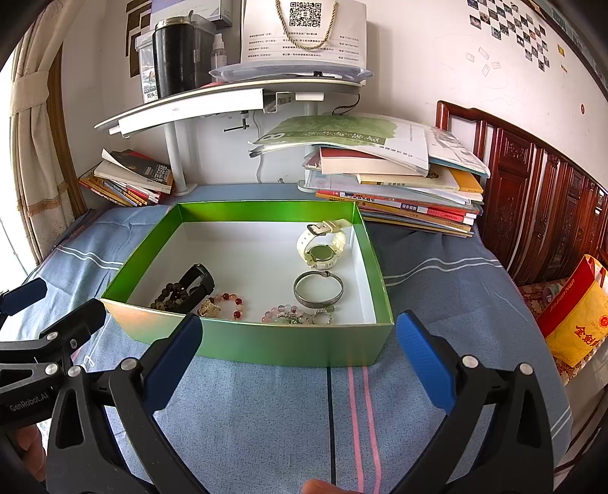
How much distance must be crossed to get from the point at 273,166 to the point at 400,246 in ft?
1.29

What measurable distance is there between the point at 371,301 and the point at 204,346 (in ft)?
0.54

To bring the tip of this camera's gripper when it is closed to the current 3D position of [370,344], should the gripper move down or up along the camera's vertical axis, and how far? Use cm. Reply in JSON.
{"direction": "down", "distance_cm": 4.2}

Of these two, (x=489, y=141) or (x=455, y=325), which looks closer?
(x=455, y=325)

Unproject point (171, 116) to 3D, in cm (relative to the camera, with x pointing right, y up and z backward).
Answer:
(-17.7, 17.9, -24.9)

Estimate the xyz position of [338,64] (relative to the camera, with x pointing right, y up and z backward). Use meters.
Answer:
(0.054, 0.260, -0.257)

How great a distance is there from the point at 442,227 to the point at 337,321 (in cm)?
26.8

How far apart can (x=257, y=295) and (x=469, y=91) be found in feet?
2.32

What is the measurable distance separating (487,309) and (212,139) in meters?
0.68

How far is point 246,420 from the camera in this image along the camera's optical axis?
0.519ft

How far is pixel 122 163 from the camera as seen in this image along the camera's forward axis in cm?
43.1

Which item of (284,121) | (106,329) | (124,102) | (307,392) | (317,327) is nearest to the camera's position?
(317,327)

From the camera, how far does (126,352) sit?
196mm

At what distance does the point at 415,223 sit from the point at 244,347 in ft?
1.11

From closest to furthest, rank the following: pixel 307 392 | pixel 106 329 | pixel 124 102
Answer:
pixel 307 392, pixel 106 329, pixel 124 102

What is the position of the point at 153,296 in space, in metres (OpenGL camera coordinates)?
(-0.193, -0.066, -0.258)

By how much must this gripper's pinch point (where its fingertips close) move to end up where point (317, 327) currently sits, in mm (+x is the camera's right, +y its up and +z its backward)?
(11, -20, -28)

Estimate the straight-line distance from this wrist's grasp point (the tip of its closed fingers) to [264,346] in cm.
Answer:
7.3

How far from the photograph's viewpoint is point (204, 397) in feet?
0.56

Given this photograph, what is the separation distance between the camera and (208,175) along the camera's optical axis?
599 millimetres

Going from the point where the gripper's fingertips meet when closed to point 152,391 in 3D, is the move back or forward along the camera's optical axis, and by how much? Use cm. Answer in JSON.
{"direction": "back", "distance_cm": 7.8}

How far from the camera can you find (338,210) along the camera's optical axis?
0.32m

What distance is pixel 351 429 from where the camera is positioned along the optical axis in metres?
0.15

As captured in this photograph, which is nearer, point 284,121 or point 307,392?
point 307,392

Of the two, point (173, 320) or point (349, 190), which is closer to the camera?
point (173, 320)

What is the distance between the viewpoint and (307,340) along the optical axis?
0.554 ft

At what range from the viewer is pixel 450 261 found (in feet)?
1.03
